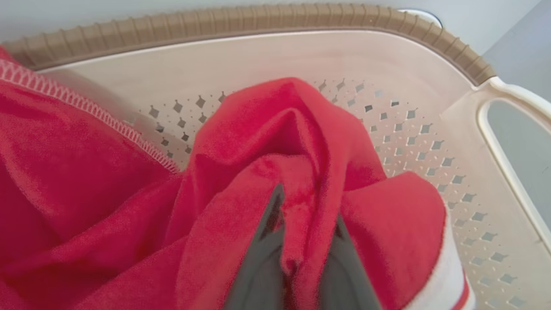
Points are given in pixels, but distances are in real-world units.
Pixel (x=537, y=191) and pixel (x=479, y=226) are 25 cm apart.
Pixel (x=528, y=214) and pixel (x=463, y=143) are 4 cm apart.
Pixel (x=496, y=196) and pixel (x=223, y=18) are 14 cm apart.
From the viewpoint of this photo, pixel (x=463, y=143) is 14 cm away.
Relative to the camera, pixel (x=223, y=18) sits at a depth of 12 cm.
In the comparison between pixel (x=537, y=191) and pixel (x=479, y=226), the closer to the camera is pixel (x=479, y=226).
